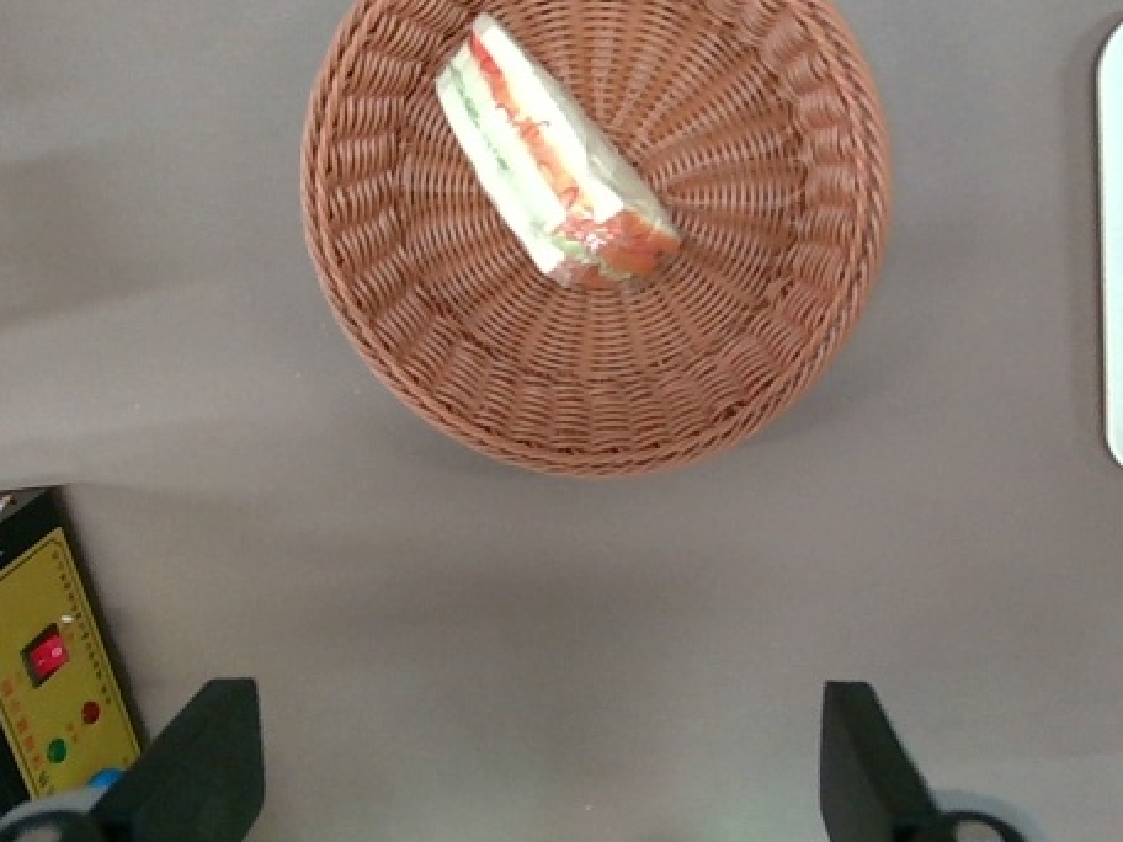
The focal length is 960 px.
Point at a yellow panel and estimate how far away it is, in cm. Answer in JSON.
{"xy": [35, 661], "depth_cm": 55.1}
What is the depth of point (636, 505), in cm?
58.6
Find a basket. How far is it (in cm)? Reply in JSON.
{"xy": [392, 328], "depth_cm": 51.5}
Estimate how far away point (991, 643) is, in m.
0.605
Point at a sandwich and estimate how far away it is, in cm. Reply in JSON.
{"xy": [552, 156], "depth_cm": 41.9}
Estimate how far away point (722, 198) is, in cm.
51.2
